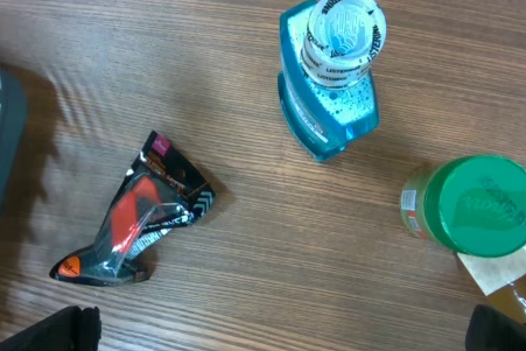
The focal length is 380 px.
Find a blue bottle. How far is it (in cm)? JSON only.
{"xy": [334, 27], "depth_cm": 14.6}
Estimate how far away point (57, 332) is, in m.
0.083
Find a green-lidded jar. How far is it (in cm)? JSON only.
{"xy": [471, 202], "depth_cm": 23.5}
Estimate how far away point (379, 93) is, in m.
0.321
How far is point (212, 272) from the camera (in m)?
0.321
